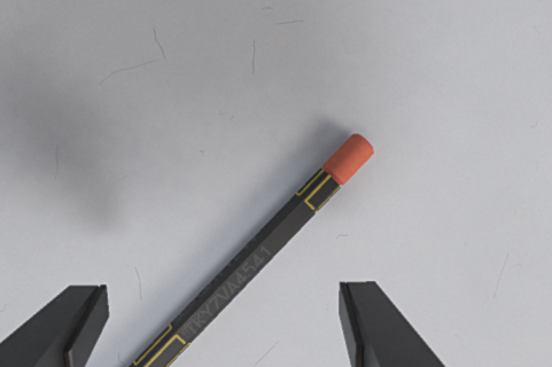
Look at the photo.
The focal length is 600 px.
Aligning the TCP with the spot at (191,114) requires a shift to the left.
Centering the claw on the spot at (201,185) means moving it 0.008 m to the left and 0.015 m up.
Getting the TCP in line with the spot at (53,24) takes 0.046 m to the left and 0.058 m up.
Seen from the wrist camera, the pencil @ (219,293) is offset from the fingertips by 0.003 m to the left.
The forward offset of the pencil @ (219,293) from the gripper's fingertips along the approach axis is 0.024 m.
